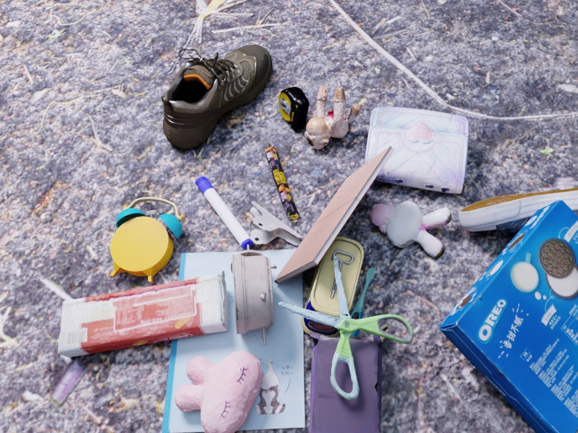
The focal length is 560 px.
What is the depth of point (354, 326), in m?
0.665
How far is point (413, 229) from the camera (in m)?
0.816
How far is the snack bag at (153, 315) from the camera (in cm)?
76.1
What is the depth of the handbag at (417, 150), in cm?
88.7
